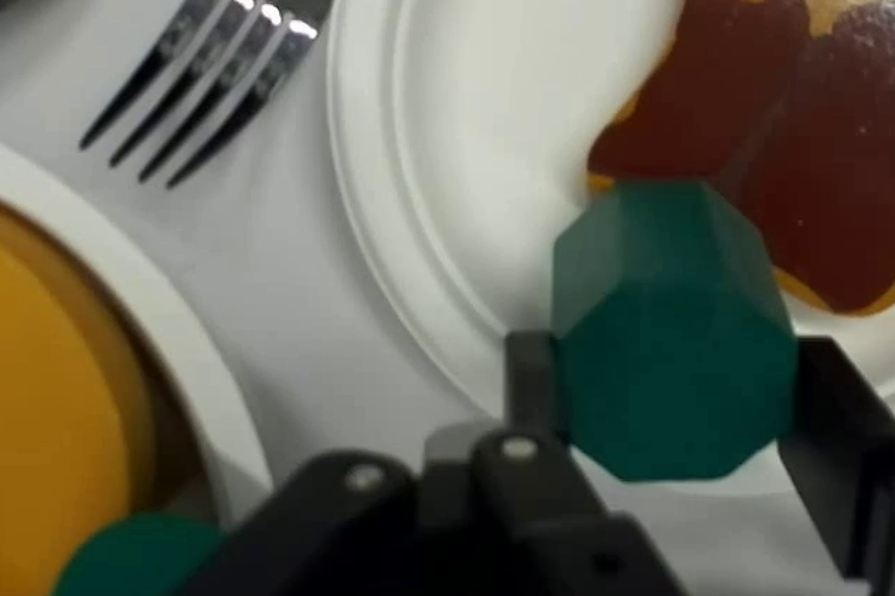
> I want a half-size crop that excludes the brown steak. Which half do I discard, right or left?
[1] right [2] left
1
> With y growing downward, would a filter keeping objects whose y is smaller than the y of the brown steak keep the green block at pixel (674, 334)?
[1] no [2] yes
1
> After a vertical flip of this frame, where would the brown steak appear: left or right?
[1] left [2] right
2
> To tow the green block at pixel (674, 334) toward the nearer side edge of the picture, do you pull it right?
[1] yes [2] no
1
> Ranking the objects by how close they appear to the image's bottom edge, closest first, does the green block at pixel (674, 334) rank above the brown steak?
[1] yes [2] no
1
